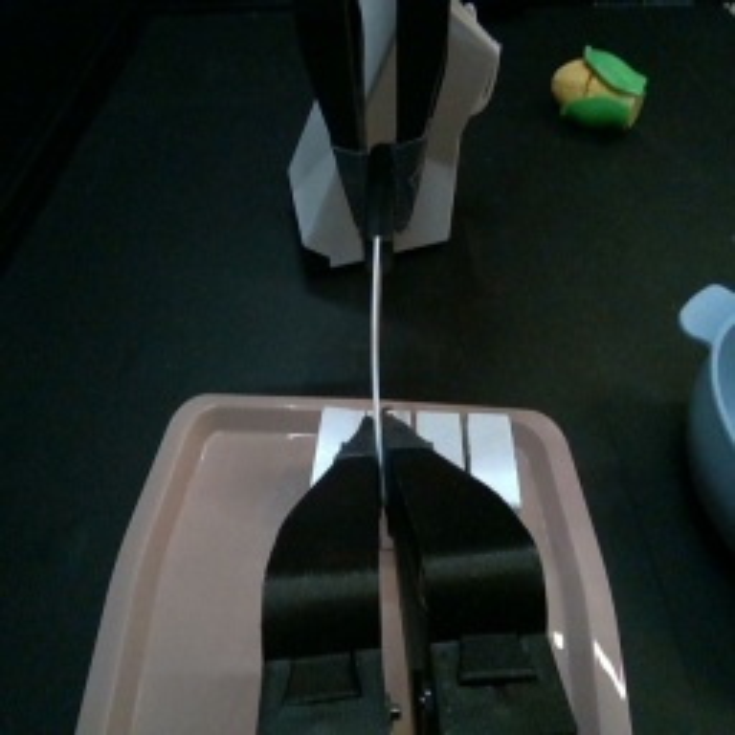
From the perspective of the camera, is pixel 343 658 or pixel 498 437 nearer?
pixel 343 658

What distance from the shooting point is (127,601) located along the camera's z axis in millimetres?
207

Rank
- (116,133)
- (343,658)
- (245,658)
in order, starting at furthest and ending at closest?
1. (116,133)
2. (245,658)
3. (343,658)

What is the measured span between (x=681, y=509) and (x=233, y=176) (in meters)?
0.380

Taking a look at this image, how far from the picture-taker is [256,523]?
9.41 inches

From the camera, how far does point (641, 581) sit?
223 millimetres

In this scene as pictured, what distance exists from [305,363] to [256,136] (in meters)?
0.227

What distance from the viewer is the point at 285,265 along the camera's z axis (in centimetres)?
34.1

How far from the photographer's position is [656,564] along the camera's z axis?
227 millimetres

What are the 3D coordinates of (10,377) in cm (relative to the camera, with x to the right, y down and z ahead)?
(-23.4, 0.3, 29.0)

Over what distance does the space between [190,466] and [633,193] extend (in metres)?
0.387

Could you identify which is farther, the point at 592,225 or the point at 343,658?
the point at 592,225

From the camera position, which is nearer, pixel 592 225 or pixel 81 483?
pixel 81 483

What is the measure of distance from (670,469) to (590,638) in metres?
0.106

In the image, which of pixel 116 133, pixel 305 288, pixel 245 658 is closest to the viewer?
pixel 245 658

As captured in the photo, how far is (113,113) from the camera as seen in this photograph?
0.459m

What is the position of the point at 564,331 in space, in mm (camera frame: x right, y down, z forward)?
(133, -20, 307)

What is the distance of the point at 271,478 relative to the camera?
0.252m

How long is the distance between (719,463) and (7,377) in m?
0.406

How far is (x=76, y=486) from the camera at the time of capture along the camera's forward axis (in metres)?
0.251

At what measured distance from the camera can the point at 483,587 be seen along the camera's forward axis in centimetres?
7.4

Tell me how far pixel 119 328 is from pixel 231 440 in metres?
0.116

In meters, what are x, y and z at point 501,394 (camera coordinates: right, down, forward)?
(0.082, 0.011, 0.281)
